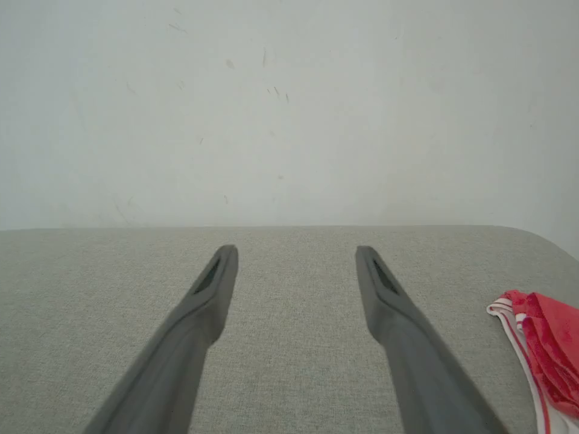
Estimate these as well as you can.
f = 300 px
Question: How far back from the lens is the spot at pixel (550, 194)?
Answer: 53.7 centimeters.

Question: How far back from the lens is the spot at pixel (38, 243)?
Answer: 48.8 centimeters.

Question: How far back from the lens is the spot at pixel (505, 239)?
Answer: 41.9 centimeters.

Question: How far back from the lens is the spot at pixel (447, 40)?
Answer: 44.9 centimeters.

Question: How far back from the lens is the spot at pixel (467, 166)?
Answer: 53.6 centimeters.

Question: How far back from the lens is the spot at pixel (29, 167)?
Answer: 66.6 centimeters.

